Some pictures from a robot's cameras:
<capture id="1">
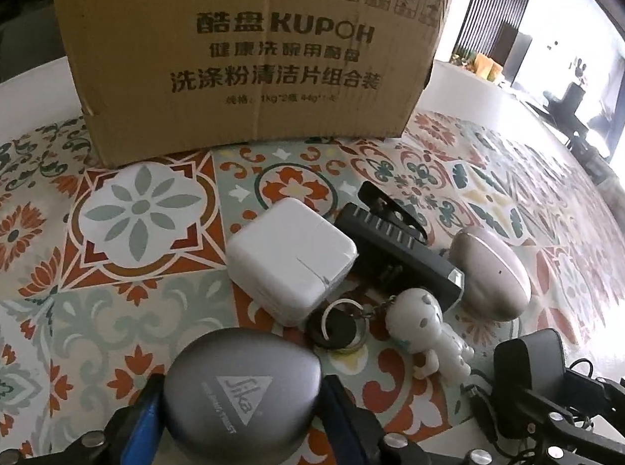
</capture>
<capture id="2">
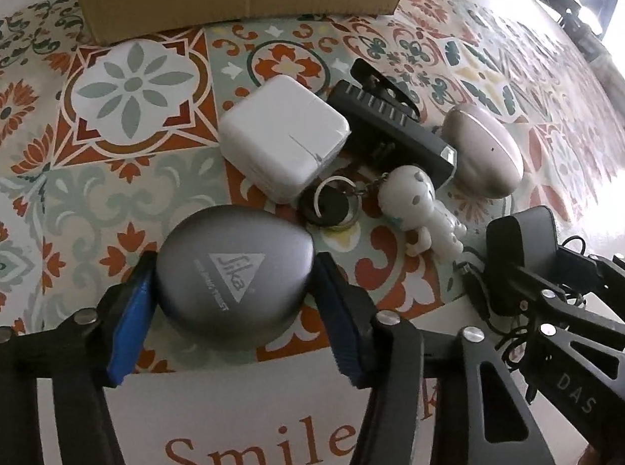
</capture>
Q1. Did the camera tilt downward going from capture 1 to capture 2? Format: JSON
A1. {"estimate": "yes"}

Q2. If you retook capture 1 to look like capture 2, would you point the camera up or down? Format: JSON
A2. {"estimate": "down"}

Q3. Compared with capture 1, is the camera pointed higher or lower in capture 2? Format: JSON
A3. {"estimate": "lower"}

